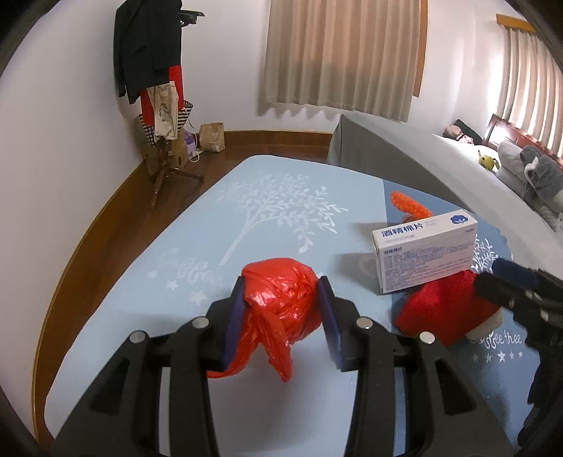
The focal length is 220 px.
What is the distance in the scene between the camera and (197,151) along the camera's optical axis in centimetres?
173.8

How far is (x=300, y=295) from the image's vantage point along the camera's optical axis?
113 millimetres

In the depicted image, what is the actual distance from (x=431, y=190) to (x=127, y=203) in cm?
161.2

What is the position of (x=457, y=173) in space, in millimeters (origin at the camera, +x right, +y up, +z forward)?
(772, 255, 702)

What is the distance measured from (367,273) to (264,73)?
1933 millimetres

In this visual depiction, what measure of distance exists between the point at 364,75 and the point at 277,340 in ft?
7.213

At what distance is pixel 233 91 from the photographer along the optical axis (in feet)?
5.197

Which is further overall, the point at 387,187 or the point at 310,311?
the point at 387,187

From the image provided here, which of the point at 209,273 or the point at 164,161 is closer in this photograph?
the point at 209,273

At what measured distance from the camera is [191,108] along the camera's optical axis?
125.2 centimetres

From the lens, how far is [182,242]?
232mm

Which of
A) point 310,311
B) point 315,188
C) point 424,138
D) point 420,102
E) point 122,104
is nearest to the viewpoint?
point 310,311

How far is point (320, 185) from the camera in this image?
351 millimetres

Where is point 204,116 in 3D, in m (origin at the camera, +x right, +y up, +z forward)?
(-0.721, 1.058, 1.694)

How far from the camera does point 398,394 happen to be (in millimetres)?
116

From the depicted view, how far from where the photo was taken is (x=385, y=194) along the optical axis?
34.7cm

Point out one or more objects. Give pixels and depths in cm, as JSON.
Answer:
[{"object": "paper bag", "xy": [213, 137], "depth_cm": 172.0}, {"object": "coat stand", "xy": [163, 172], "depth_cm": 117.7}, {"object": "tree-patterned blue cloth", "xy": [274, 211], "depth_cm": 28.8}, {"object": "red fabric", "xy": [440, 309], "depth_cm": 14.4}, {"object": "grey-covered bed", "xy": [422, 155], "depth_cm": 80.1}, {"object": "crumpled red plastic bag", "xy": [282, 302], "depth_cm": 10.8}]

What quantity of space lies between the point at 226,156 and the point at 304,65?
3.499 ft
